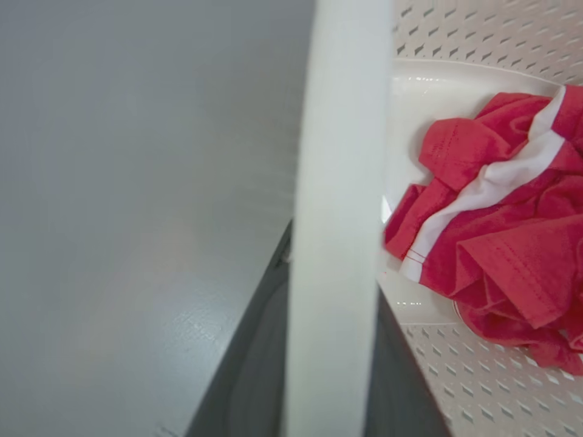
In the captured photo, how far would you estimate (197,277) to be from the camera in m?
0.20

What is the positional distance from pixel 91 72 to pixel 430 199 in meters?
0.22

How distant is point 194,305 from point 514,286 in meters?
0.19

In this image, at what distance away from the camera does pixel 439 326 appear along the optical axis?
20.7 cm

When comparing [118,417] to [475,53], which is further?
[118,417]

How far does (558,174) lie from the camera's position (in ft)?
0.52

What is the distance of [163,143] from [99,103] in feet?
0.13

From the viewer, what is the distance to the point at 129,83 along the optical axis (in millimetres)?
172

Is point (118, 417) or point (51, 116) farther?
point (118, 417)

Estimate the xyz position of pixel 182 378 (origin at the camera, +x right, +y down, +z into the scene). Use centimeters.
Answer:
(-7.4, 10.9, 20.7)

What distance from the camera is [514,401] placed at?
0.513ft

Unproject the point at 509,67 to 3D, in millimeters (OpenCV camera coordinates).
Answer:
(136, -95, 173)

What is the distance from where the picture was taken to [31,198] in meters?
0.18

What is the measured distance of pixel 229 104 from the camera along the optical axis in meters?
0.18

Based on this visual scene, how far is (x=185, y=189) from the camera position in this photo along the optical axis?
18.8 centimetres

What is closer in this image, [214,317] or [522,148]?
[522,148]

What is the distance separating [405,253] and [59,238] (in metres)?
0.22
